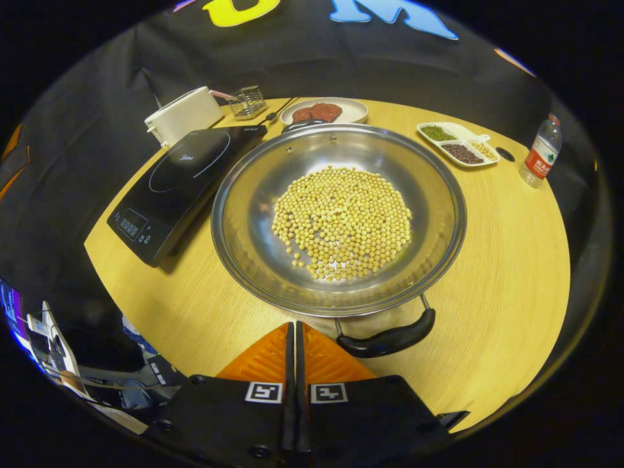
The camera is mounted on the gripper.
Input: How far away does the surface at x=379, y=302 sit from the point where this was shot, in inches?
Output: The surface at x=379, y=302 sits about 5.7 in away.
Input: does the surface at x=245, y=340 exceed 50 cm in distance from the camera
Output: No.
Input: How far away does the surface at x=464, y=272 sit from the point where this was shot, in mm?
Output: Maybe 203 mm.
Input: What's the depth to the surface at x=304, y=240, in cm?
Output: That's 24.4 cm.
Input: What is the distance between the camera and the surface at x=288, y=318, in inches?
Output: 8.3 in.
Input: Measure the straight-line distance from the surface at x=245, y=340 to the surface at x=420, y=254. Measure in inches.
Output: About 8.6 in.
